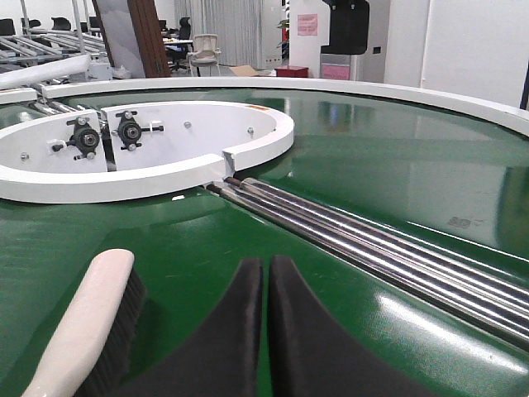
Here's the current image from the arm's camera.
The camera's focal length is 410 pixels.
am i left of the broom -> Nope.
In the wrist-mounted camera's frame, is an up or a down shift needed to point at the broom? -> down
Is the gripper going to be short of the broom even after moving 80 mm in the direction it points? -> Yep.
